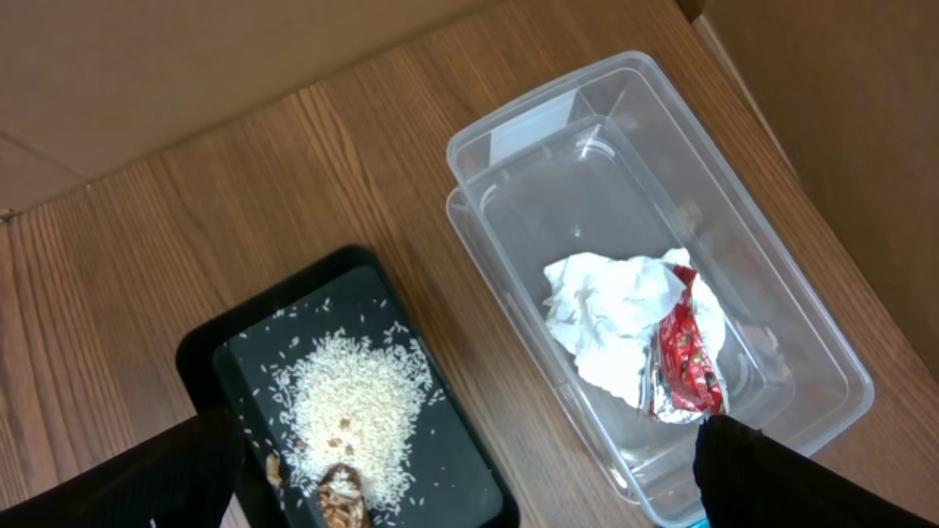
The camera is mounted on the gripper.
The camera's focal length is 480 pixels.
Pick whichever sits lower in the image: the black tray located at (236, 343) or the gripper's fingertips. the gripper's fingertips
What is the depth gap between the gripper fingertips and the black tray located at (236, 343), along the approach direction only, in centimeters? about 27.8 centimeters
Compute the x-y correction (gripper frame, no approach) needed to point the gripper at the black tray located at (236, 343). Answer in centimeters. left by 21.0 centimeters, down by 17.7 centimeters
